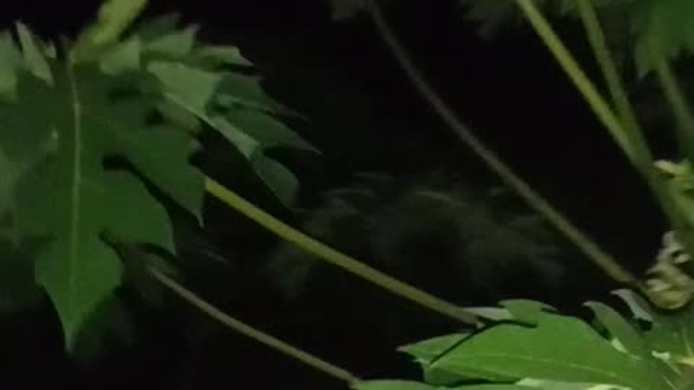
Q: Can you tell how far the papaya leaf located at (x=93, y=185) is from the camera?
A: The image puts the papaya leaf located at (x=93, y=185) at a depth of 2.55m.
